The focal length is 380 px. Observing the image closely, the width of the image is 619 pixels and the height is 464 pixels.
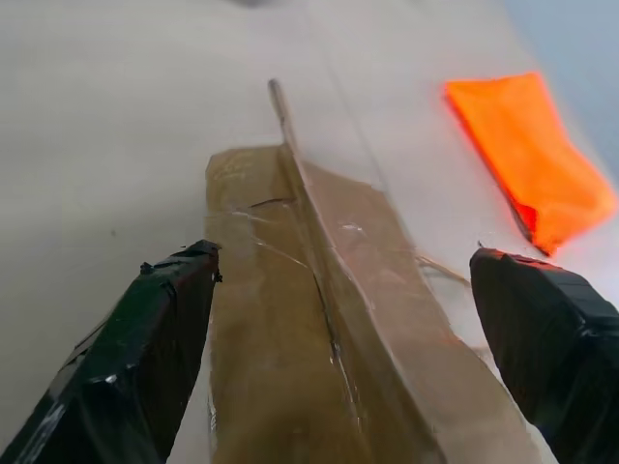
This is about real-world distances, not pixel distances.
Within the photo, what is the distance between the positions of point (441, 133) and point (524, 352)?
1.015 feet

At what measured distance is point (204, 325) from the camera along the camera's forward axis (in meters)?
0.09

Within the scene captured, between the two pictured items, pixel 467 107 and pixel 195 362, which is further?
pixel 467 107

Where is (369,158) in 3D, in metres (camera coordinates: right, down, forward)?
(0.050, -0.057, 0.294)

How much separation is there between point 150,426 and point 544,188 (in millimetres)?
379

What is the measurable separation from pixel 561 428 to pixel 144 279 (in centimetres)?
8.0

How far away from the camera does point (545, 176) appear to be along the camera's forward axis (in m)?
0.35

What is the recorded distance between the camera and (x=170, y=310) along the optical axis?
0.223 ft

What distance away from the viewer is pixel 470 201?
320 mm

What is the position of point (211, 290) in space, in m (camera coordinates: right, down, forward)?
(-0.023, 0.015, 0.095)

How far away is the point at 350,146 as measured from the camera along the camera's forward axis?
291mm

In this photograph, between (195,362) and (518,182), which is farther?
(518,182)

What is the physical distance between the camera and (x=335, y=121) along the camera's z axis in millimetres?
296

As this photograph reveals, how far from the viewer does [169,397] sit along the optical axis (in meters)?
0.07

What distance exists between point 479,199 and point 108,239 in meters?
0.28

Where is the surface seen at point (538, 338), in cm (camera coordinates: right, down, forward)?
(4.3, 2.0, 6.9)

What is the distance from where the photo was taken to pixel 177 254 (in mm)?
95

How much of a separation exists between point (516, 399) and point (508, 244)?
26.7 cm

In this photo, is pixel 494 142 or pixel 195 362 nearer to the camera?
pixel 195 362

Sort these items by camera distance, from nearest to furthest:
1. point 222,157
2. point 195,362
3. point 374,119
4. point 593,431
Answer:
1. point 593,431
2. point 195,362
3. point 222,157
4. point 374,119

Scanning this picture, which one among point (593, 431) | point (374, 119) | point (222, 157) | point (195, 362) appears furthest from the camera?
point (374, 119)

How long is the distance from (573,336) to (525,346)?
0.01 metres

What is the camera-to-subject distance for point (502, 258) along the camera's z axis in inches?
3.40
